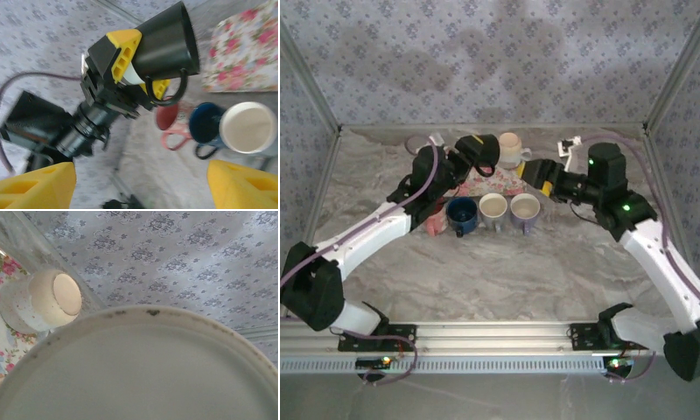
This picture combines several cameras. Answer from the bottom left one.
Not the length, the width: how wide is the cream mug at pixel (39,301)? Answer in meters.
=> From the image, the width of the cream mug at pixel (39,301) is estimated at 0.083 meters.
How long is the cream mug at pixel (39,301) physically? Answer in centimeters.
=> Along its longest axis, the cream mug at pixel (39,301) measures 12.1 centimeters.
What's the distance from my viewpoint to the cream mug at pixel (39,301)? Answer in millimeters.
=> The distance between the lens and the cream mug at pixel (39,301) is 292 millimeters.
